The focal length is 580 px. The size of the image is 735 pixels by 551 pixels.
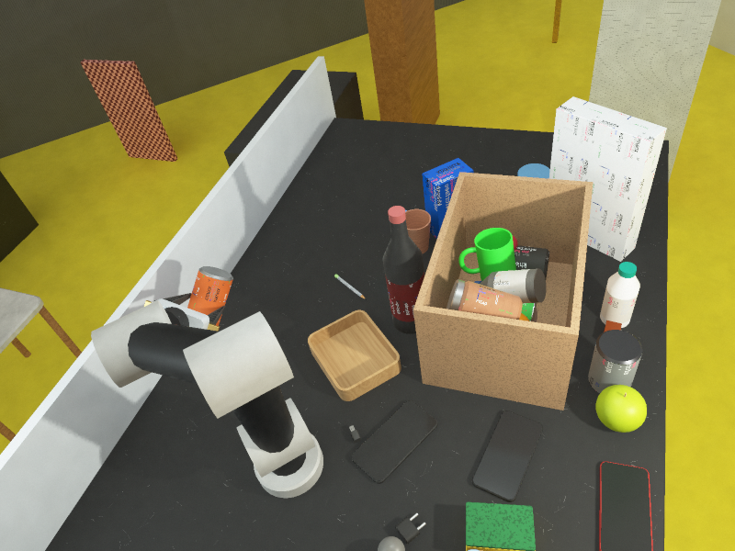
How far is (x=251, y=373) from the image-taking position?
2.152 ft

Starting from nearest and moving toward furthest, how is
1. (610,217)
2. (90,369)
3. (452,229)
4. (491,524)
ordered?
(491,524)
(90,369)
(452,229)
(610,217)

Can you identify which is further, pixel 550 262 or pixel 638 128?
pixel 550 262

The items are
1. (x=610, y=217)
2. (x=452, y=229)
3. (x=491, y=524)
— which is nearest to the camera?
(x=491, y=524)

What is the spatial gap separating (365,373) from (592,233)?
589 millimetres

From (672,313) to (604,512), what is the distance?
1602 mm

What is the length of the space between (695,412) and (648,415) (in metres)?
1.164

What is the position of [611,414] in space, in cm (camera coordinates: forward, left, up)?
(96.4, -40.4, -23.0)

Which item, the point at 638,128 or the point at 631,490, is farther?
the point at 638,128

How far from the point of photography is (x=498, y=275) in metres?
1.073

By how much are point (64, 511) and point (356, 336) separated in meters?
0.616

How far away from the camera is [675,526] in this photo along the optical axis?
173.8 cm

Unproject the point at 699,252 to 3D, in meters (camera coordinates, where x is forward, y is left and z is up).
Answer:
(2.462, -1.404, 0.099)

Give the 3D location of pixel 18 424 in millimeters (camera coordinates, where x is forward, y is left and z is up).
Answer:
(2328, 1394, -597)

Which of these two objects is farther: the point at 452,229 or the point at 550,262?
the point at 550,262

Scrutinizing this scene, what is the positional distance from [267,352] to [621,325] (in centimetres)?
76.6

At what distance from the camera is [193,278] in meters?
1.276

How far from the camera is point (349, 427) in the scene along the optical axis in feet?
3.505

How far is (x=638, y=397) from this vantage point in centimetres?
96.8

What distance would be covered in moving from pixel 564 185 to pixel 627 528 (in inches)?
24.17

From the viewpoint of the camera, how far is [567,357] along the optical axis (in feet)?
3.063

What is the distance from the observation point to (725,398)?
1.996 m

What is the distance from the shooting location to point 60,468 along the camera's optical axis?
1001mm
